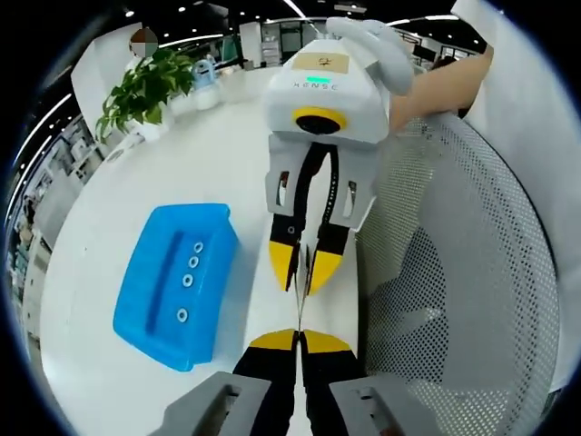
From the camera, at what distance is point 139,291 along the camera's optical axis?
0.16m

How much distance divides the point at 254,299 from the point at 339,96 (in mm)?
187

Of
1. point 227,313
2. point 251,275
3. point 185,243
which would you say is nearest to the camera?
point 227,313

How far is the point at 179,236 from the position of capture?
0.23 meters

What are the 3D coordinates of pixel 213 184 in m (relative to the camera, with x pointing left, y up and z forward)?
(0.144, 0.086, 0.288)

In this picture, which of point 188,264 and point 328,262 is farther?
point 188,264

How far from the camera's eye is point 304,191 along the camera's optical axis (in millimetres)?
146

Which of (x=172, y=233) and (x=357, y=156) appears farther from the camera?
(x=172, y=233)

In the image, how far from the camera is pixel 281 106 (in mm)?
71

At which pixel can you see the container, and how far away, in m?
(177, 277), 0.200 m

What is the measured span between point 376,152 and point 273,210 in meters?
0.09

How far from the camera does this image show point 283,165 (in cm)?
13.6

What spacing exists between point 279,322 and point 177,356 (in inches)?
4.20

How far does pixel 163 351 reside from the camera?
4.85 inches

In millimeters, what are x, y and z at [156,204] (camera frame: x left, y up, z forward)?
(267, 59, 279)

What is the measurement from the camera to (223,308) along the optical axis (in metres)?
0.18

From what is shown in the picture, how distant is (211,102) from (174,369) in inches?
29.92

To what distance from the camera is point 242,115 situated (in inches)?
17.57
